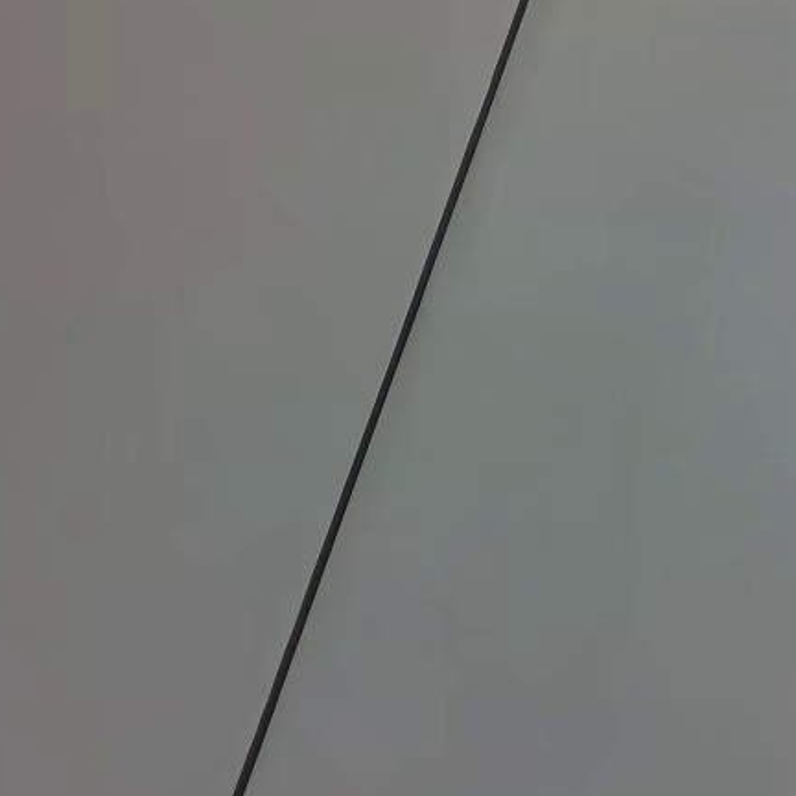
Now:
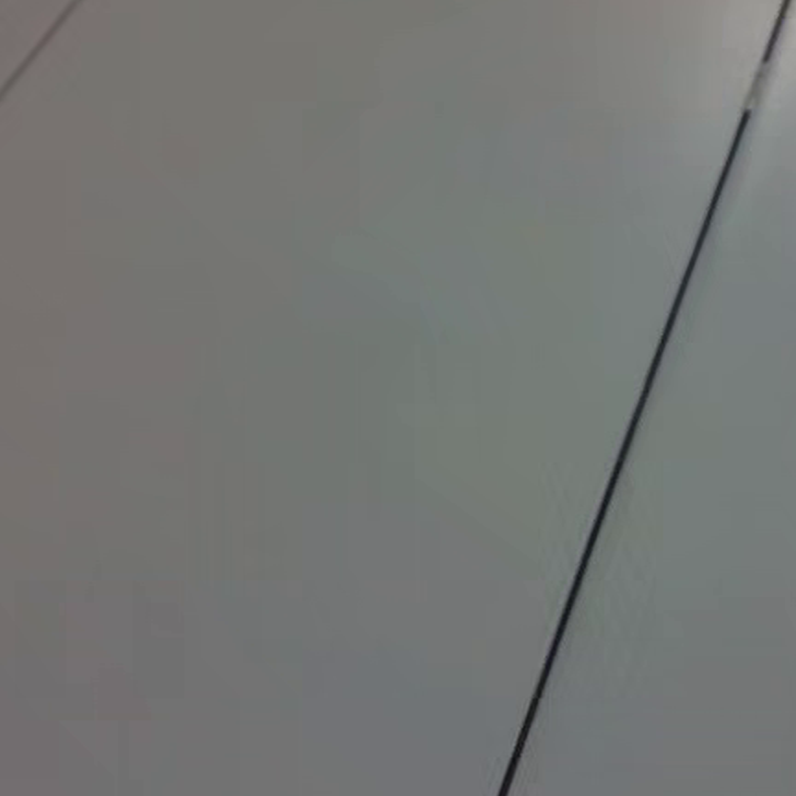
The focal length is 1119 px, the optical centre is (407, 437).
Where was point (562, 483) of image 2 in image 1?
[406, 196]
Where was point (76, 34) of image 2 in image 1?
out of view
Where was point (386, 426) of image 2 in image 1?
[218, 141]
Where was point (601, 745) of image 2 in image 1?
[445, 449]
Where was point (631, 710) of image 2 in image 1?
[474, 415]
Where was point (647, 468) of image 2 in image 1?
[493, 179]
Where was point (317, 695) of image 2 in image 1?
[159, 415]
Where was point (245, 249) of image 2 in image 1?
out of view
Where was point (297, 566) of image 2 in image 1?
[130, 288]
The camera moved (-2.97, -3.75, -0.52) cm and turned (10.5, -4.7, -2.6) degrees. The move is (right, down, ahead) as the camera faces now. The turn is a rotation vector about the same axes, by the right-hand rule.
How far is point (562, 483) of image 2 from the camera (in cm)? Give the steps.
In image 1: (406, 196)
Lens distortion: small
Corrected for the turn = (406, 196) rotated by (-10.5, 4.7, 2.6) degrees = (503, 407)
Parallax in y = 407 - 483 = -76 px
Pixels from centre = 407 - 437 = -30 px
Depth = (focal length * move down - pixels from centre * move ahead) / parallax = (1119 * (-3.75) - (-30) * (-0.52)) / (-76) = (-4196.25 - 15.6) / (-76) = -4211.85 / (-76) = 55.4 cm
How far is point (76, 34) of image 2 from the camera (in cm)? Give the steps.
In image 1: out of view, so can't triangulate
Depth by eye ≈ 65.9 cm
